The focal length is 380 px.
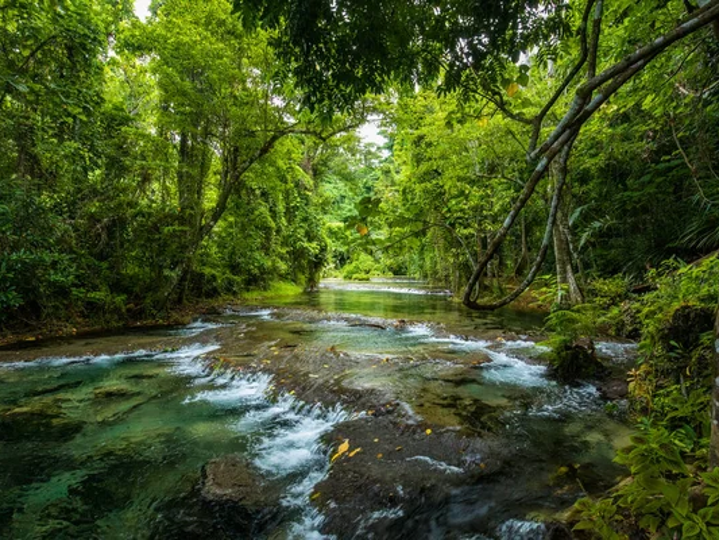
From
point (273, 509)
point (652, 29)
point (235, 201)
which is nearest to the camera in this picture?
point (273, 509)

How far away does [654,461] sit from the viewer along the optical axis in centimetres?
226

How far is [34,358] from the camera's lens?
7670 millimetres

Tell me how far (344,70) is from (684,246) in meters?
9.90

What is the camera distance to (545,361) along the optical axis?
276 inches

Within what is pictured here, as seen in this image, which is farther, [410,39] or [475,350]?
[475,350]

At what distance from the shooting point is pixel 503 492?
328 centimetres

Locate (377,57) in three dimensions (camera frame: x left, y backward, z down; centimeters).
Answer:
(-16, -357, -200)

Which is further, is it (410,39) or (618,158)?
(618,158)

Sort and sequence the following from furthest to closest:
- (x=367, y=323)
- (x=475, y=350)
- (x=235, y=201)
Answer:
(x=235, y=201), (x=367, y=323), (x=475, y=350)

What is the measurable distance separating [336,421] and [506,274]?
18.3 metres

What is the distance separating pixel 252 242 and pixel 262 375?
1067 centimetres

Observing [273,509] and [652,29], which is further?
[652,29]

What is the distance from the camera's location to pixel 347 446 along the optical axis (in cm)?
407

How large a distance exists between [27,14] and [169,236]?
20.4ft

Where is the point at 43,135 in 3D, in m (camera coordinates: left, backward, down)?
(7.72, -9.23, -3.28)

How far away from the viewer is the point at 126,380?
6.65 metres

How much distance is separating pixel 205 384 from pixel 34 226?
590cm

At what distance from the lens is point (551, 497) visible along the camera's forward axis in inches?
124

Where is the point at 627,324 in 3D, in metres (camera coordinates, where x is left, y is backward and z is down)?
(-5.97, -8.43, 1.22)

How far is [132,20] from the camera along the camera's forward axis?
10923 mm

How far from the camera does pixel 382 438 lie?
13.7 feet

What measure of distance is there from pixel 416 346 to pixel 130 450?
572 centimetres
